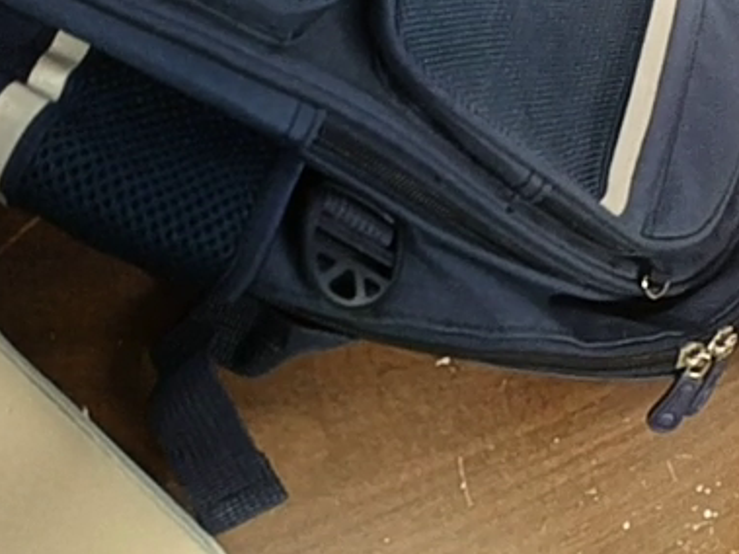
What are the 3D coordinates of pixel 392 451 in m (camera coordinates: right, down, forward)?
(0.008, 0.059, 0.216)

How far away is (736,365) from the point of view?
0.31 metres

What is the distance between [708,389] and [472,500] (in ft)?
0.33

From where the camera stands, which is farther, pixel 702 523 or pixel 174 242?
pixel 702 523

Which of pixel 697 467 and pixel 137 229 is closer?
pixel 137 229

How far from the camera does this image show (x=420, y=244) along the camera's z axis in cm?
19.9

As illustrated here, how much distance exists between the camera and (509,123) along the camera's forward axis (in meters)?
0.19

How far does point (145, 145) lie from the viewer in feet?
0.51

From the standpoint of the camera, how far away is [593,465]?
0.826ft

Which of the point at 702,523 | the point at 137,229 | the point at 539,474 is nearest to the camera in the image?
the point at 137,229

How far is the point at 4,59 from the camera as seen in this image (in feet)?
0.48

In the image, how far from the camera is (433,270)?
0.645ft

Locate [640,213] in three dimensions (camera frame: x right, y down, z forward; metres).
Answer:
(0.092, -0.022, 0.210)

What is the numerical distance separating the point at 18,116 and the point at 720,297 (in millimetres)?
239

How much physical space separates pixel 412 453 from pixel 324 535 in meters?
0.04

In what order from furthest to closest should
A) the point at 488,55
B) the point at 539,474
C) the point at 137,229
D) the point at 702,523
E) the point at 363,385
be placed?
the point at 702,523 → the point at 539,474 → the point at 363,385 → the point at 488,55 → the point at 137,229

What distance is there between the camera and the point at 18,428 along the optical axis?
0.13 meters

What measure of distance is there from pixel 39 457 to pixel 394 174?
0.394ft

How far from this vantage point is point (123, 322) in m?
0.19

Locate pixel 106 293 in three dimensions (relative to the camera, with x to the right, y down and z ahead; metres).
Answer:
(-0.079, 0.004, 0.186)

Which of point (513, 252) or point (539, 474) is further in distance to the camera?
point (539, 474)

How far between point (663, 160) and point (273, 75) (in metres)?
0.14

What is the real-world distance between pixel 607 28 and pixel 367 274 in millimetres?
134
